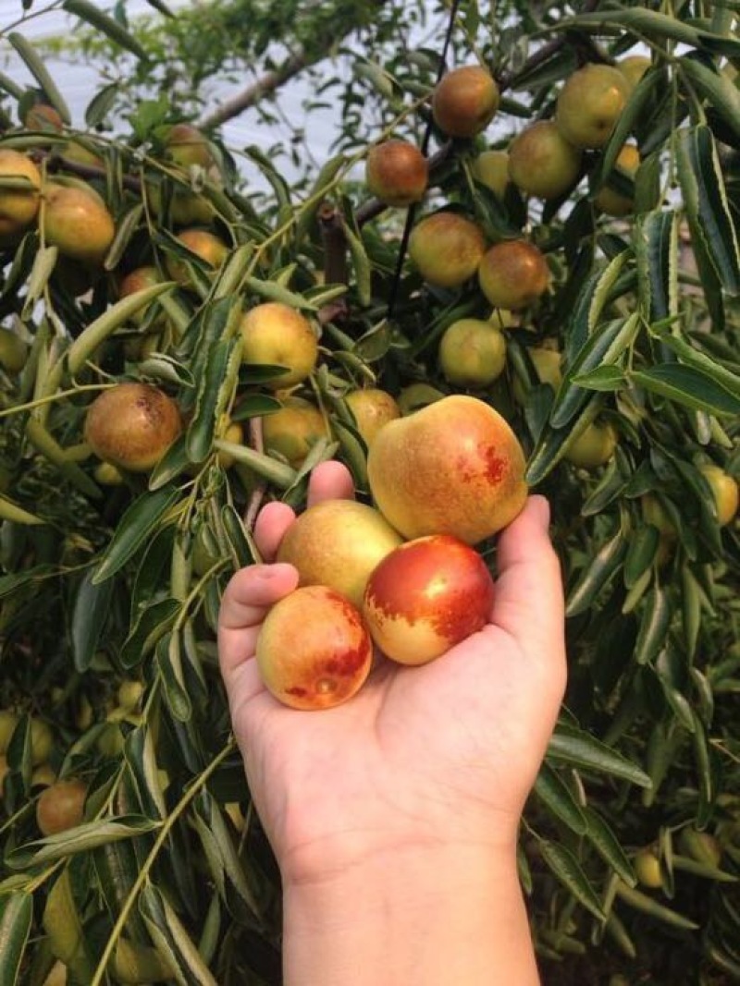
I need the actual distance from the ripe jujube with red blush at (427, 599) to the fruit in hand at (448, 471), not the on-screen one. I'd say 4.0 centimeters.
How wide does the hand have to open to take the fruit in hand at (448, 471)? About 4.5 centimeters, judging by the image.
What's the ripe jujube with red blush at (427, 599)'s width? Somewhere near 3.8 centimeters.
